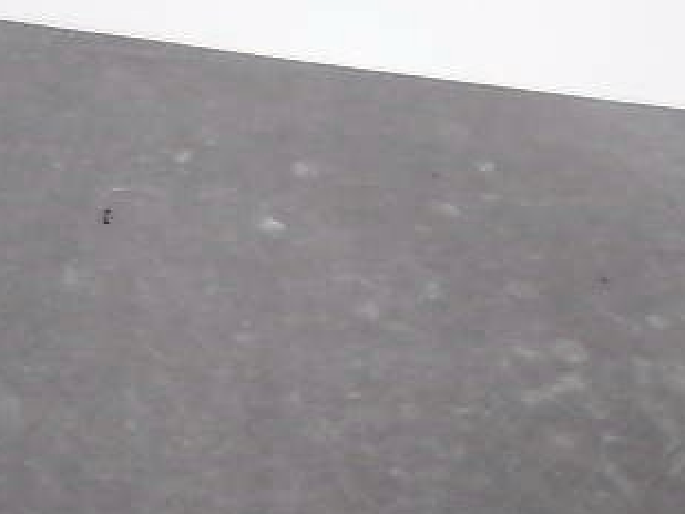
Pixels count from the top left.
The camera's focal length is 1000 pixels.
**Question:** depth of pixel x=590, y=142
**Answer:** 66.5cm.

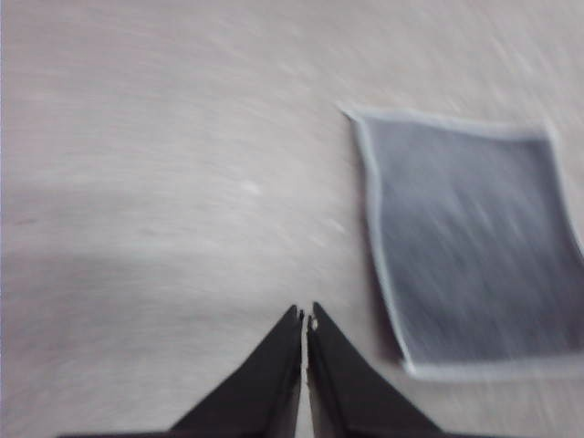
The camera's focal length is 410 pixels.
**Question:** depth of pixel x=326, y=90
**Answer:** 40.7cm.

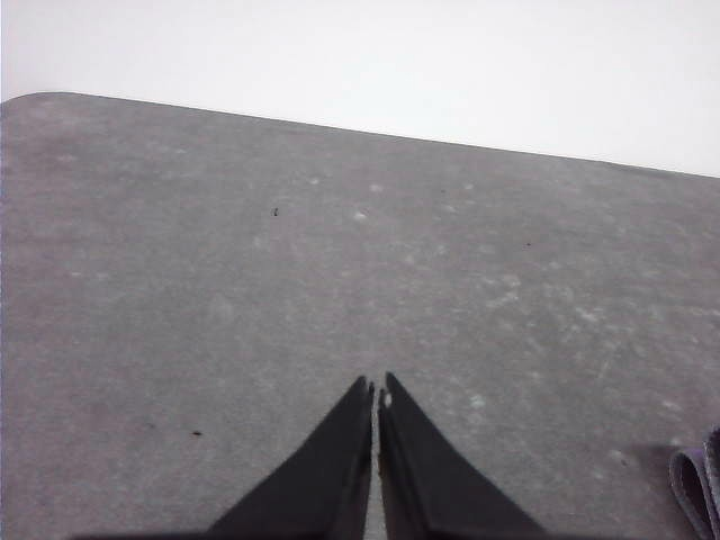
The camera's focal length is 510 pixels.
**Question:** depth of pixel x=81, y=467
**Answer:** 22.5cm.

